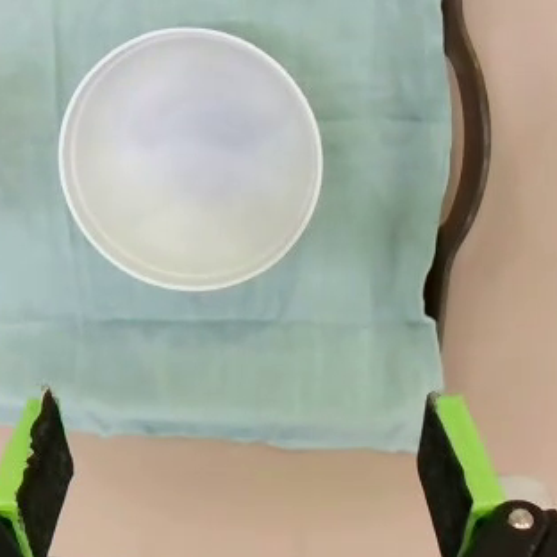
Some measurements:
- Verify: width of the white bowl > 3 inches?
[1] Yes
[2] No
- 1
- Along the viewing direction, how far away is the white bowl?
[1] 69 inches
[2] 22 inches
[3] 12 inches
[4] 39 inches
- 3
